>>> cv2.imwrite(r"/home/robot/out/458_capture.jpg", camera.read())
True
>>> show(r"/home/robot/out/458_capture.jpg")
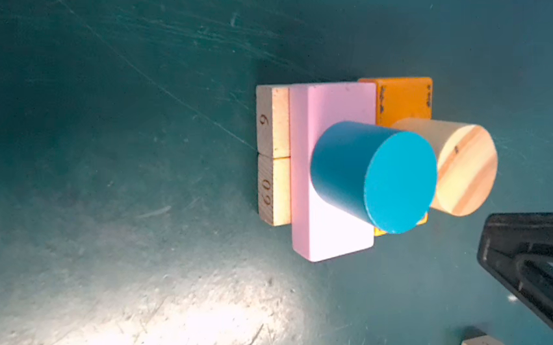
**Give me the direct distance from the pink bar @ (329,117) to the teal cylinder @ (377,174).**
32 mm

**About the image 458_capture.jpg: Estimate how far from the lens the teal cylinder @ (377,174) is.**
132 mm

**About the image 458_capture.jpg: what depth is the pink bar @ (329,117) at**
154 mm

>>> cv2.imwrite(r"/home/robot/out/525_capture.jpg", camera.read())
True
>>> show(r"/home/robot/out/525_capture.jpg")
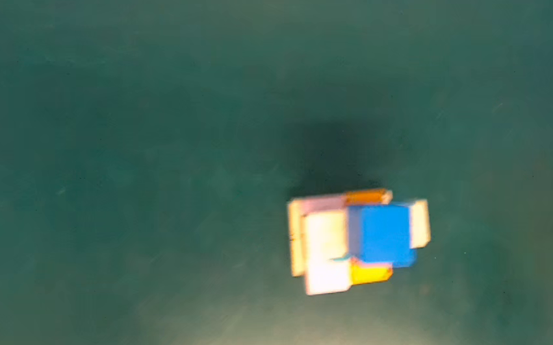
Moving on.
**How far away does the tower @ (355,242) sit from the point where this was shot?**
245 mm

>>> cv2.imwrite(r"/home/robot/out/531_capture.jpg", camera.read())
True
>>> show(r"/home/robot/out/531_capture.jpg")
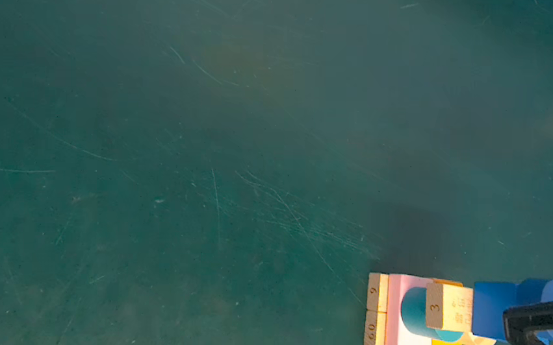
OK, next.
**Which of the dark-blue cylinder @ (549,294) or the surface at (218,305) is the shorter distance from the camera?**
The dark-blue cylinder @ (549,294)

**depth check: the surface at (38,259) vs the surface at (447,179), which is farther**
The surface at (447,179)

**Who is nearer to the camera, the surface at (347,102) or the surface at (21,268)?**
The surface at (21,268)

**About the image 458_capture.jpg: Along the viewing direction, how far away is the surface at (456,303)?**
253 mm

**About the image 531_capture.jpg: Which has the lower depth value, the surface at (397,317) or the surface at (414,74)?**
The surface at (397,317)

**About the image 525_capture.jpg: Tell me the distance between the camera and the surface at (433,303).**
344 mm

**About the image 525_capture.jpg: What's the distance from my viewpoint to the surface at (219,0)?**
324 mm

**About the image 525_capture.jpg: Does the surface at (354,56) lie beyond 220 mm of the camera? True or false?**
True

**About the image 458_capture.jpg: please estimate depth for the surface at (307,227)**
163 mm

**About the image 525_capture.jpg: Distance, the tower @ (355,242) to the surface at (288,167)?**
101 mm

